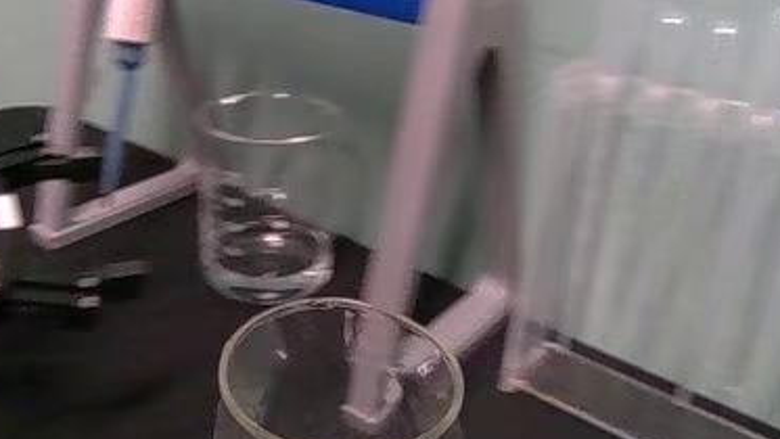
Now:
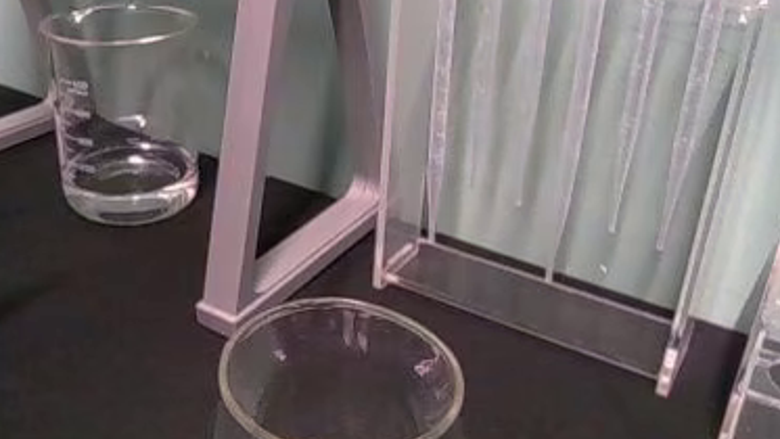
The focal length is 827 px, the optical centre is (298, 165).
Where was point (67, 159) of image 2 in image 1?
[212, 239]
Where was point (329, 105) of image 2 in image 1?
[462, 202]
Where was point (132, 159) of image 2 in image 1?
[268, 238]
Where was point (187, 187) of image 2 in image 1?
[320, 270]
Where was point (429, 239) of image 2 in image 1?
[561, 345]
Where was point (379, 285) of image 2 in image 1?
[507, 388]
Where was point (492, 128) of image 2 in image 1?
[629, 246]
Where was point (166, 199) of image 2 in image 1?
[301, 281]
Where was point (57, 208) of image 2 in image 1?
[195, 279]
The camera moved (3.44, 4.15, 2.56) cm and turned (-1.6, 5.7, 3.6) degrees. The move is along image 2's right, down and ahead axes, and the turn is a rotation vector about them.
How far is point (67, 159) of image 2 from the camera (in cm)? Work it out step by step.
Same point in image 1: (212, 239)
Lens distortion: small
Without the rotation = (212, 239) rotated by (1.6, -5.7, -3.6) degrees = (132, 225)
Shift in y = 225 - 159 = 66 px
Pixels from centre = 225 - 165 = 60 px
Depth = (focal length * move down - pixels from centre * move ahead) / shift = (827 * 4.15 - 60 * 2.56) / 66 = (3432.05 - 153.6) / 66 = 3278.45 / 66 = 49.7 cm
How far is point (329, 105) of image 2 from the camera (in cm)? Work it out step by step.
Same point in image 1: (462, 202)
Lens distortion: small
Without the rotation = (462, 202) rotated by (1.6, -5.7, -3.6) degrees = (379, 171)
Shift in y = 171 - 105 = 66 px
Pixels from centre = 171 - 165 = 6 px
Depth = (focal length * move down - pixels from centre * move ahead) / shift = (827 * 4.15 - 6 * 2.56) / 66 = (3432.05 - 15.36) / 66 = 3416.69 / 66 = 51.8 cm
